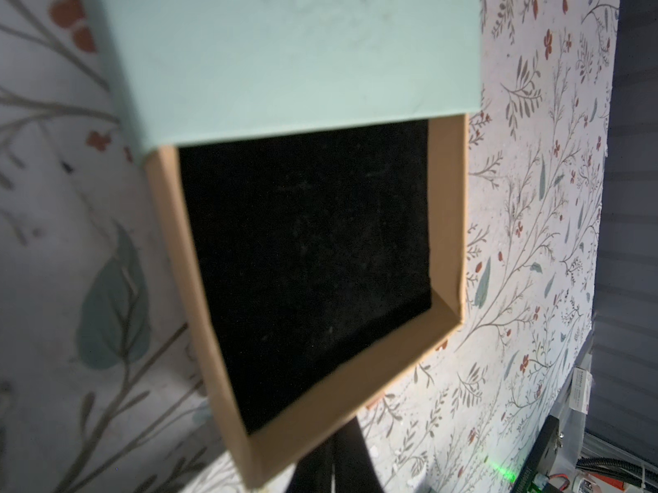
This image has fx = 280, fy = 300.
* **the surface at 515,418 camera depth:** 26.6 cm
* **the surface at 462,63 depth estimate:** 6.9 cm
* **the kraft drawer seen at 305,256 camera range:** 8.1 cm
